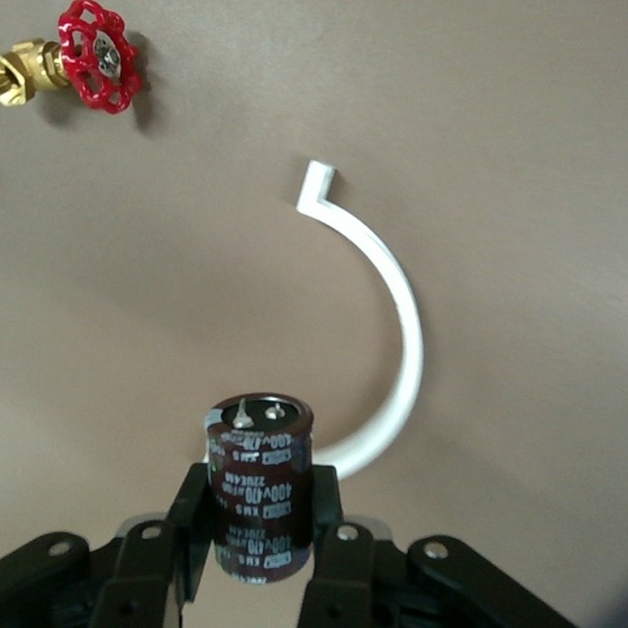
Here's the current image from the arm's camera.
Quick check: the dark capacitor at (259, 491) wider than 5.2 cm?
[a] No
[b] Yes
a
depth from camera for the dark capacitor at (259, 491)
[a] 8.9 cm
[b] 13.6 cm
b
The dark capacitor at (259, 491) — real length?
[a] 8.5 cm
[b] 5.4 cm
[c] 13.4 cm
b
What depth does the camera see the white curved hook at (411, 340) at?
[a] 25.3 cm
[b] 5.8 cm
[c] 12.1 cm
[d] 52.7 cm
a
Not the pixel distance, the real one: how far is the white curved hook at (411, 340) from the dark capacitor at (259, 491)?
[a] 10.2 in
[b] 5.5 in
b
